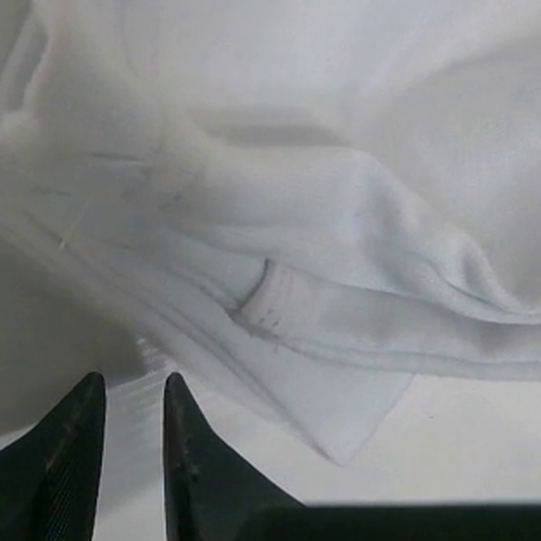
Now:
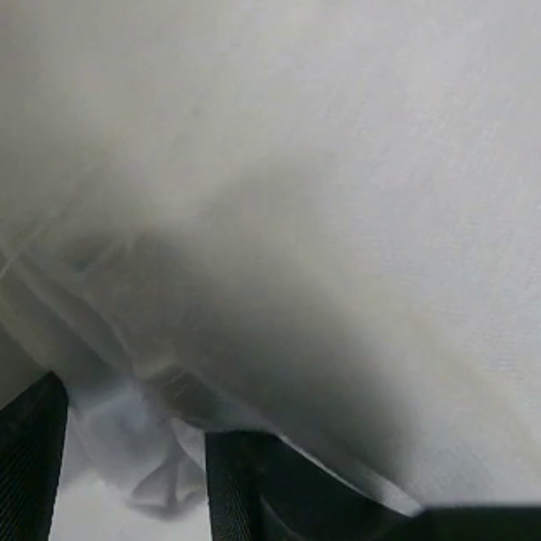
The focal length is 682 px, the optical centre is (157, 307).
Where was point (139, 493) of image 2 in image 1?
hidden
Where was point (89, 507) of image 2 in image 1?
hidden
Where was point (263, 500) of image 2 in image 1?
on the gripper
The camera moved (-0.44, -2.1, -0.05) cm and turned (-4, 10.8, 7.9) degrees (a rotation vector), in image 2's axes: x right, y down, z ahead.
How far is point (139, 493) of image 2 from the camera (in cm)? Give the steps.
In image 1: hidden, so can't triangulate
Depth ≈ 18.1 cm
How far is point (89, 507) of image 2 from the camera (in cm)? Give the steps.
In image 1: hidden, so can't triangulate
Depth ≈ 17.6 cm
